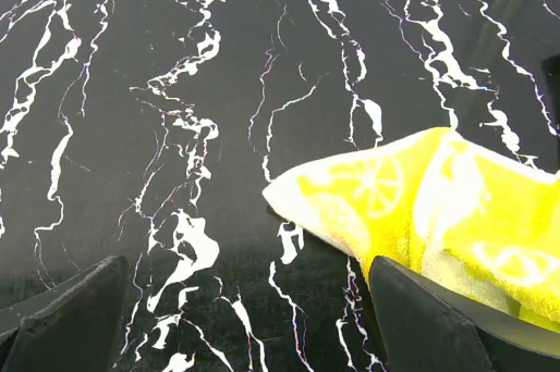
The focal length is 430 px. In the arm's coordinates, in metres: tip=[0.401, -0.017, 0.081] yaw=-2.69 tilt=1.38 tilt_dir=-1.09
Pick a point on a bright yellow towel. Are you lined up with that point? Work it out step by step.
Bright yellow towel: at (454, 224)
Spot straight below the gripper: (267, 319)
Gap right in the image ≈ 0.082 m
Gap up in the image ≈ 0.026 m
Image right, in the arm's axes = (cos(yaw), sin(yaw)) = (cos(-2.69), sin(-2.69)) = (-0.900, -0.436)
Image up, in the arm's axes = (-sin(yaw), cos(yaw)) = (0.436, -0.900)
Move = gap right · image right + gap up · image up = 0.082 · (-0.900, -0.436) + 0.026 · (0.436, -0.900) = (-0.062, -0.059) m
New position = tip + move = (0.401, -0.017) + (-0.062, -0.059) = (0.339, -0.076) m
Distance to move = √((-0.062)² + (-0.059)²) = 0.086 m
Lined up (within 0.02 m)? 0.086 ≥ 0.02, so no
